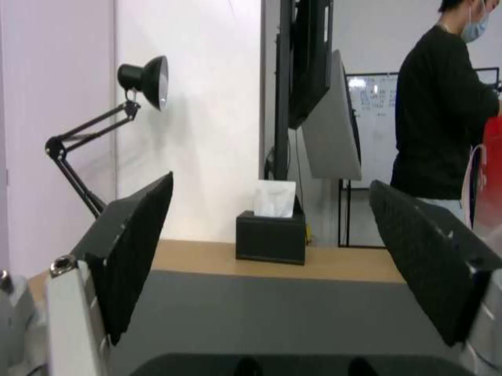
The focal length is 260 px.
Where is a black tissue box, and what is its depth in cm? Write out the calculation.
Pixel: (265, 239)
Edges: (236, 236), (305, 238)
Span in pixels = sqrt((305 - 236)^2 + (238 - 236)^2) = 69 px
Physical span: about 19.4 cm
Distance = focal length * physical span / span in pixels = 260 * 19.4 / 69 = 73.1 cm
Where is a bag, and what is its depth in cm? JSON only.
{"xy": [487, 226], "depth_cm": 48.0}
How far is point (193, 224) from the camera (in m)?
0.932
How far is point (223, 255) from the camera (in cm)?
77.2
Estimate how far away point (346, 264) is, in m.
0.722
